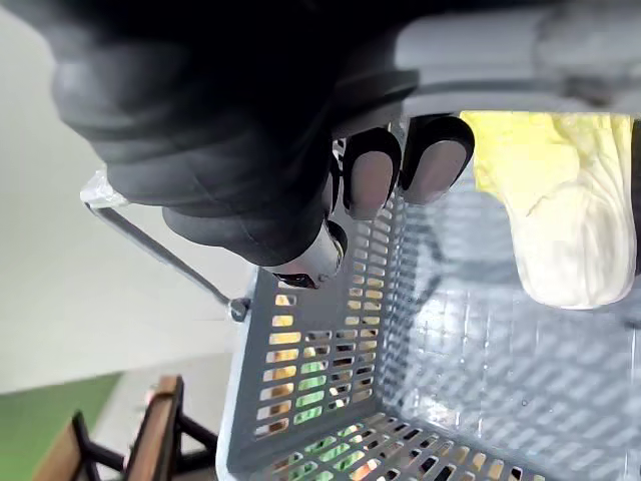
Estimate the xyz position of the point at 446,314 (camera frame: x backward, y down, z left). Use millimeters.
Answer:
(-296, 61, -131)

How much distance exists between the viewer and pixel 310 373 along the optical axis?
29.3 cm

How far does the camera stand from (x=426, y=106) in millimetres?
65

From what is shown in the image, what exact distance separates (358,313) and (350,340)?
0.03 m

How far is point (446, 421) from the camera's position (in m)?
0.28

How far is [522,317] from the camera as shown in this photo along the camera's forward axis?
0.845 ft

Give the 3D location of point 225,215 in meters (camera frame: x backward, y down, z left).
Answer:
(-0.068, -0.008, 0.019)

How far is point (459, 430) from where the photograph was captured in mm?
270

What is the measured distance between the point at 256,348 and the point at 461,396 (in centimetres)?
19.1

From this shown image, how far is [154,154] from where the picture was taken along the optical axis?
51mm

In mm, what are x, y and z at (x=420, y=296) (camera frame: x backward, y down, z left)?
(-313, 46, -112)

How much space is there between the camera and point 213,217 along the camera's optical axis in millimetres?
69

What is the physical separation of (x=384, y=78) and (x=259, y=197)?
3.4cm

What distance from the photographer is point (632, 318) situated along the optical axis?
207 mm

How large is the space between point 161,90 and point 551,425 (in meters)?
0.32

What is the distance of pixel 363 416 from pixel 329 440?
0.04 m

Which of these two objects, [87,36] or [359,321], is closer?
[87,36]

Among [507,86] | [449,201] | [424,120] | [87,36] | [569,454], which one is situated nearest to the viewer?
[87,36]

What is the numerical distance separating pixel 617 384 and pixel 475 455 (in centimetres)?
11.9

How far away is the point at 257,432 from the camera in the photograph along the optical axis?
263 mm

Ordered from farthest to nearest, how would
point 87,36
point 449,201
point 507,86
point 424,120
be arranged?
point 449,201, point 424,120, point 507,86, point 87,36

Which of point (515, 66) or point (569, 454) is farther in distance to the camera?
point (569, 454)

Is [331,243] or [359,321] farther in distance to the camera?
[359,321]
